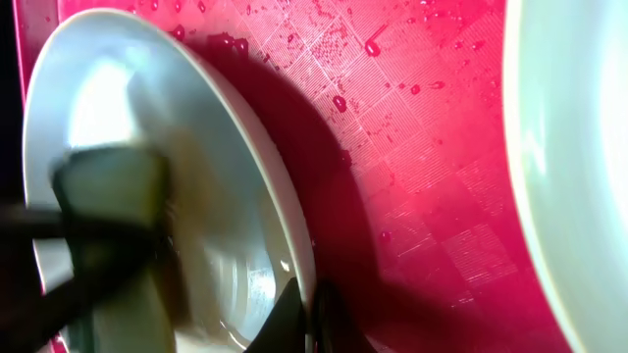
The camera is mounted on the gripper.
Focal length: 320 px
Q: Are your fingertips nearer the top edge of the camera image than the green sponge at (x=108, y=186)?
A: no
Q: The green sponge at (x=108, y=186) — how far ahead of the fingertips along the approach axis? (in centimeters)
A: 2.5
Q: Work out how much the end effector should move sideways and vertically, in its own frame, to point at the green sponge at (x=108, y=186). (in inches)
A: left 2.7, then up 0.9
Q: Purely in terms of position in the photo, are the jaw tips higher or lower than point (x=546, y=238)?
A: lower
